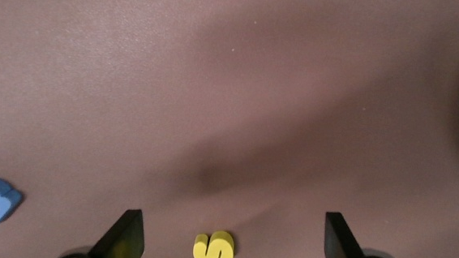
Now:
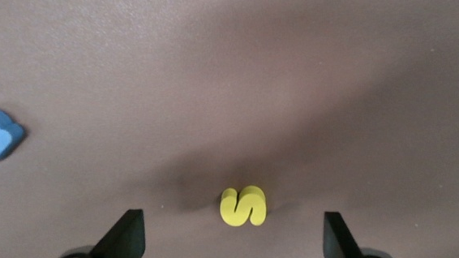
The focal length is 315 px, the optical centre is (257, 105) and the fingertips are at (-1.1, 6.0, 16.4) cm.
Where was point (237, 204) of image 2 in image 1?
[207, 248]
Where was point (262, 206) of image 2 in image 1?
[229, 249]
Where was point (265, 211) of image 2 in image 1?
[232, 252]
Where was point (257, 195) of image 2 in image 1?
[224, 239]
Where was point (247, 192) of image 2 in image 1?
[216, 237]
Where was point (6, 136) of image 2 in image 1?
[6, 202]
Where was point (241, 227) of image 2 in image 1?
out of view
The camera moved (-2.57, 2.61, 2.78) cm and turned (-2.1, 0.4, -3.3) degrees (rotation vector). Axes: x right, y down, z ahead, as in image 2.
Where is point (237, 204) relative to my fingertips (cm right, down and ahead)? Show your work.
Same point in image 1: (207, 248)
Lens distortion: small
Corrected for the turn = (207, 248) rotated by (2.1, -0.4, 3.3) degrees = (198, 231)
Shift in x = 198 - 237 = -39 px
Pixels from centre = 198 - 257 = -59 px
Depth = (focal length × move right - pixels from centre × move ahead) / shift = (315 × (-2.57) - (-59) × 2.78) / (-39) = (-809.55 - (-164.02)) / (-39) = -645.53 / (-39) = 16.6 cm
Right of the camera = (x - centre x) × depth / focal length = (237 - 257) × 16.6 / 315 = -1.1 cm
Down from the camera = (y - centre y) × depth / focal length = (204 - 105) × 16.6 / 315 = 5.2 cm
From the fingertips = (right, down, depth) - fingertips = (-1.1, 5.2, 16.6) - (-1.1, 6.0, 16.4) = (0.0, -0.8, 0.2) cm
Between the fingers? yes
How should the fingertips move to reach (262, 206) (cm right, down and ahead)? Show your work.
Same point in image 1: (229, 249)
Lens distortion: small
Corrected for the turn = (229, 249) rotated by (2.1, -0.4, 3.3) degrees = (219, 233)
Shift in x = 219 - 262 = -43 px
Pixels from centre = 219 - 257 = -38 px
Depth = (focal length × move right - pixels from centre × move ahead) / shift = (315 × (-2.57) - (-38) × 2.78) / (-43) = (-809.55 - (-105.64)) / (-43) = -703.91 / (-43) = 16.4 cm
Right of the camera = (x - centre x) × depth / focal length = (262 - 257) × 16.4 / 315 = 0.3 cm
Down from the camera = (y - centre y) × depth / focal length = (206 - 105) × 16.4 / 315 = 5.3 cm
From the fingertips = (right, down, depth) - fingertips = (0.3, 5.3, 16.4) - (-1.1, 6.0, 16.4) = (1.4, -0.7, 0.0) cm
Between the fingers? yes
